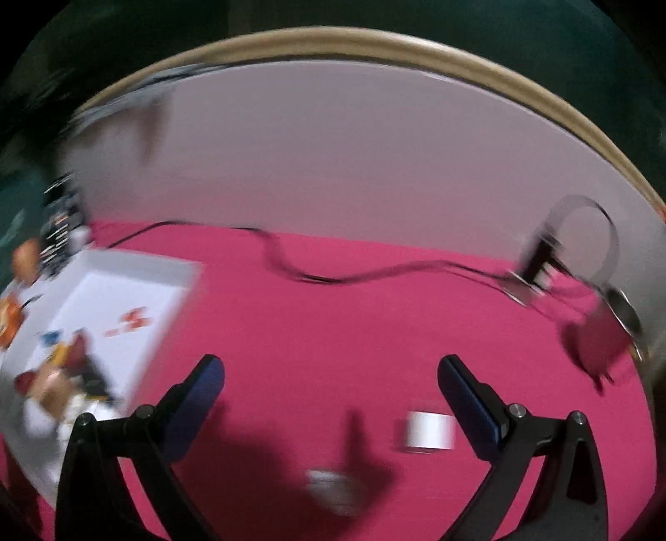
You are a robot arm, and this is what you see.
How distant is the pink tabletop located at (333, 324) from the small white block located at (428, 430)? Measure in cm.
14.3

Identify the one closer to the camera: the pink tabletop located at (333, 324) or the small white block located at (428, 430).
small white block

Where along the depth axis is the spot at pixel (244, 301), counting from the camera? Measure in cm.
27.7

